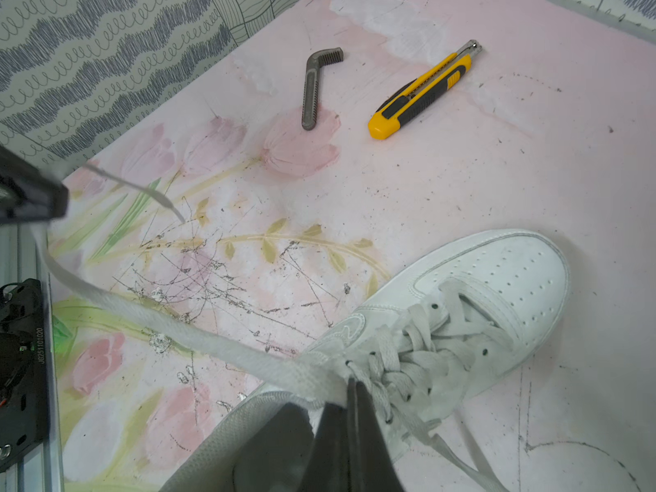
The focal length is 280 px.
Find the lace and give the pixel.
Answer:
(146, 317)

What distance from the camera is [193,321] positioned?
0.301 metres

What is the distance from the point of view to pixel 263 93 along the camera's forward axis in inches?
15.76

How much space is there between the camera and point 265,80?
1.342ft

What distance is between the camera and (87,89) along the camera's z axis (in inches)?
17.68

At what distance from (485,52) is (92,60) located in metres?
0.551

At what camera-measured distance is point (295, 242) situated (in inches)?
11.70

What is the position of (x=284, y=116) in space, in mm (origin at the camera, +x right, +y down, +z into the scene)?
(-58, -163, 371)

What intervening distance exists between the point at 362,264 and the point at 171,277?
224mm

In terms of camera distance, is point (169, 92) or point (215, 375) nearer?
point (215, 375)

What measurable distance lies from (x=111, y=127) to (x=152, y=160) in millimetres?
164

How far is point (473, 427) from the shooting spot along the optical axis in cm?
19.7

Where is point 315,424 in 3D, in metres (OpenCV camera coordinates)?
(-0.007, 0.092, 0.156)

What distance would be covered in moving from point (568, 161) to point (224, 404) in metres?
0.377

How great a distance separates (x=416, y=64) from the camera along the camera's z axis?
0.335 m

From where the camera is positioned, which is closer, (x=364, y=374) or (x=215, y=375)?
(x=364, y=374)

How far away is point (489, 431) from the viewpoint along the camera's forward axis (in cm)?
19.3

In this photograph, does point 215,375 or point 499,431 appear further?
point 215,375
